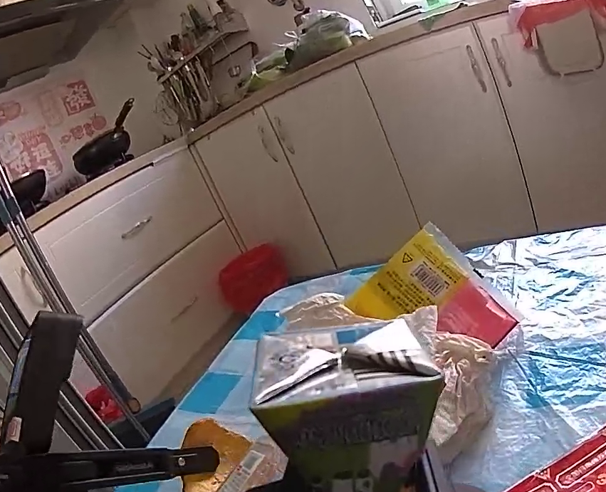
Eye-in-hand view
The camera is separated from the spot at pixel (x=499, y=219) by 124 cm.
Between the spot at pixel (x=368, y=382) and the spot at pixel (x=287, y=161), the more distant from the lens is the spot at pixel (x=287, y=161).
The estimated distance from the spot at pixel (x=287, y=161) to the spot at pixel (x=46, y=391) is 137 cm.
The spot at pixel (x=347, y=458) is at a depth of 9 cm.
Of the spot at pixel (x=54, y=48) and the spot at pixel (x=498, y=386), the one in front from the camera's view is the spot at pixel (x=498, y=386).
